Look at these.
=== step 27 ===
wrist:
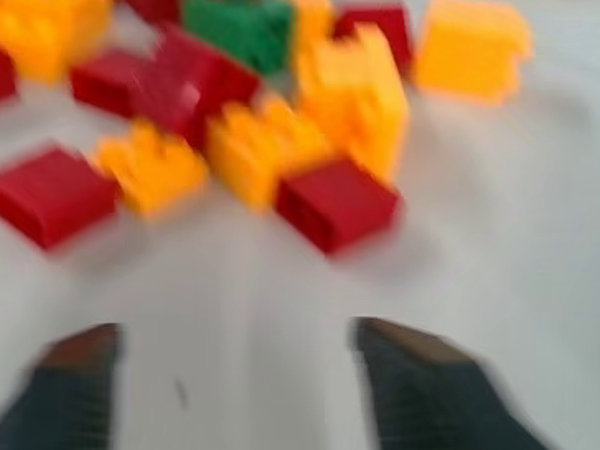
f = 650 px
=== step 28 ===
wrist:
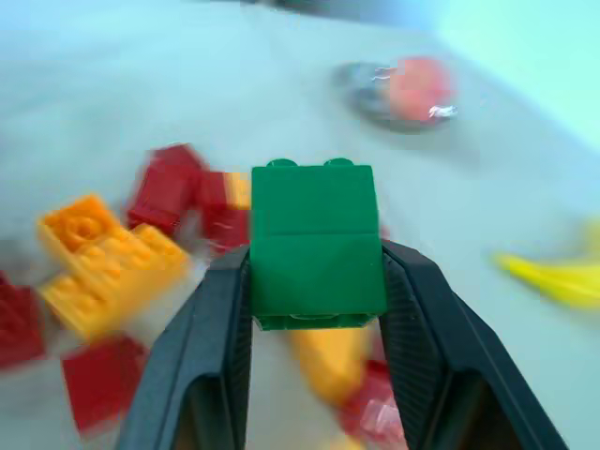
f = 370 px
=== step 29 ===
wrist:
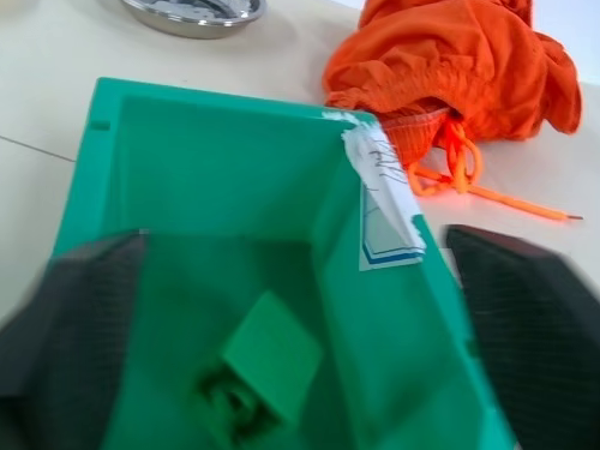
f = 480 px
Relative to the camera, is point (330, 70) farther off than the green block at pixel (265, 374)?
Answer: yep
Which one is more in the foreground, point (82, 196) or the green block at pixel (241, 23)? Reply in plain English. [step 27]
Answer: The nearer to the camera, of point (82, 196) and the green block at pixel (241, 23), is point (82, 196).
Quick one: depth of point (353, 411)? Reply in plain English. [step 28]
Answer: The image puts point (353, 411) at a depth of 16.3 cm.
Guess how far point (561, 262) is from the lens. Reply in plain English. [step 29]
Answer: The depth of point (561, 262) is 7.6 cm.
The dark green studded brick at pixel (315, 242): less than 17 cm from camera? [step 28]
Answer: yep
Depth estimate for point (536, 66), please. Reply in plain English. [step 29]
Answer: Looking through the camera, point (536, 66) is about 39.5 cm away.
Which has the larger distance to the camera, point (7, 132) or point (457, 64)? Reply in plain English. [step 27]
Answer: Comparing how far point (7, 132) and point (457, 64) are from the camera, the farther is point (457, 64).
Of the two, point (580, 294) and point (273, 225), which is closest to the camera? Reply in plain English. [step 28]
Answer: Point (580, 294) and point (273, 225) differ in depth, and the closer of them is point (273, 225).
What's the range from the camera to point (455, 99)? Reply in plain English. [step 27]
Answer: Seen from the camera, point (455, 99) lies at a depth of 30.8 cm.
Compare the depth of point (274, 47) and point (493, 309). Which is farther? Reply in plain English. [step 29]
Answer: Ranking point (274, 47) and point (493, 309) by depth, the farther comes out as point (274, 47).
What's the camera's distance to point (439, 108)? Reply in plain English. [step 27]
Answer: Along the camera's viewing axis, point (439, 108) is 30.0 cm out.
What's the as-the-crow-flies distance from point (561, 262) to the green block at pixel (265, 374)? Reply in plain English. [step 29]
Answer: The segment joining point (561, 262) and the green block at pixel (265, 374) has a length of 12.0 cm.
